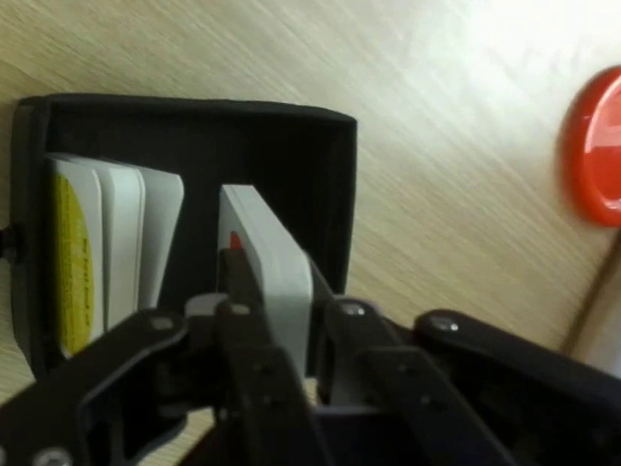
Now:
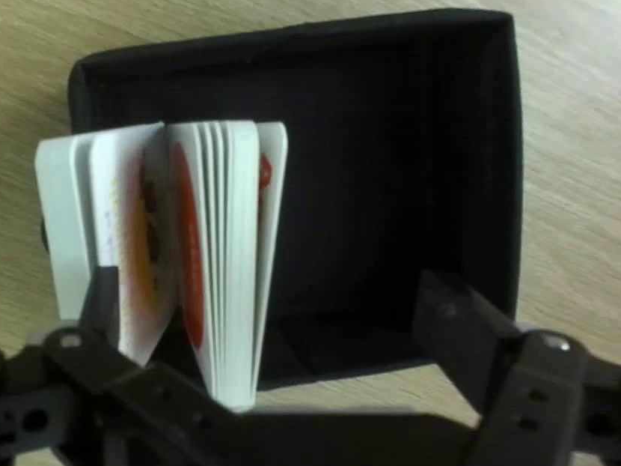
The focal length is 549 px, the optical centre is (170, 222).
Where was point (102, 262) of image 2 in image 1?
moved
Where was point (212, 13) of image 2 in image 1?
[99, 67]
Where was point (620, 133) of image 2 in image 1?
[379, 199]
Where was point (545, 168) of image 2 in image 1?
hidden
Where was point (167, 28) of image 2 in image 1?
[58, 74]
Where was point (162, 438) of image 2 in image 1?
on the gripper
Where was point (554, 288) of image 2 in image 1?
hidden
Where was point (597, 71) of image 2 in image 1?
[368, 153]
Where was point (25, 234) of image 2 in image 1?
out of view
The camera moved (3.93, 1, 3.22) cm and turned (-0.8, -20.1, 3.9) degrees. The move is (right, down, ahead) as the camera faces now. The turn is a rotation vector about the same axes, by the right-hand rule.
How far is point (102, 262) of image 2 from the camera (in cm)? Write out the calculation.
In image 1: it moved, so can't triangulate
Depth by eye ≈ 15.8 cm
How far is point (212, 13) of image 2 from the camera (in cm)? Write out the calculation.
In image 1: (99, 67)
Lens distortion: small
Corrected for the turn = (99, 67) rotated by (0.8, 20.1, -3.9) degrees = (283, 55)
Disparity in x = 283 - 212 = 71 px
Pixels from centre = 283 - 170 = 113 px
Depth = (focal length × move right - pixels from centre × move ahead) / disparity = (549 × 3.93 - 113 × 3.22) / 71 = (2157.57 - 363.86) / 71 = 1793.71 / 71 = 25.3 cm
